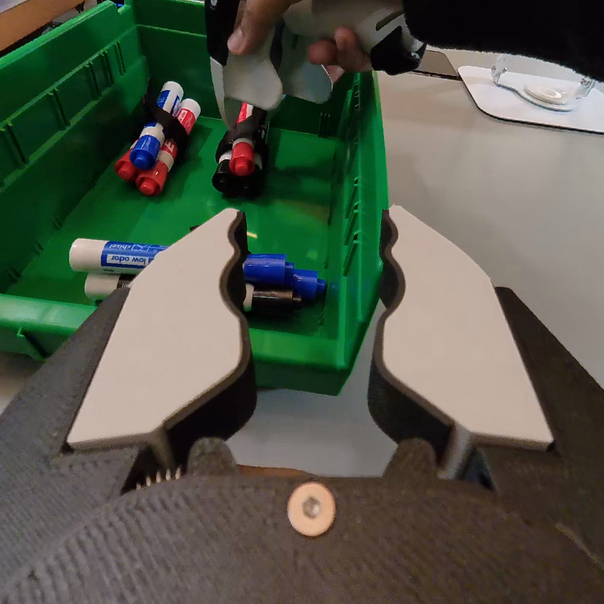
Pixel (x=435, y=160) — depth in cm? Reply in plain English.
Answer: From the lens, pixel (x=435, y=160) is about 37.8 cm away.
How far away does pixel (x=258, y=135) sit from the point where this was shot in cm? Reply in plain English.
Answer: From where the picture was taken, pixel (x=258, y=135) is about 30.2 cm away.
Looking at this photo, what's the depth of pixel (x=436, y=443) in cm? Reply in plain English.
Answer: Pixel (x=436, y=443) lies at roughly 7.0 cm from the camera.
Guess how far pixel (x=602, y=351) is from the lens. In cm, please. Reply in plain English.
Answer: In this image, the depth of pixel (x=602, y=351) is roughly 25.9 cm.
What's the range from the camera to pixel (x=69, y=309) in cm? Reply in plain English.
Answer: Pixel (x=69, y=309) lies at roughly 17.7 cm from the camera.
Distance from camera: which is greater, pixel (x=67, y=17) or pixel (x=331, y=127)? Reply in plain English.
Answer: Out of pixel (x=67, y=17) and pixel (x=331, y=127), the one further from the camera is pixel (x=67, y=17).
Now find how far pixel (x=258, y=135) is from pixel (x=436, y=443). In cm, please. Reply in plain English.
Answer: The distance separating pixel (x=436, y=443) and pixel (x=258, y=135) is roughly 28.7 cm.
From pixel (x=69, y=309), how far is pixel (x=67, y=17) in cm? Reply in plain English.
Answer: The distance separating pixel (x=69, y=309) and pixel (x=67, y=17) is roughly 55.8 cm.
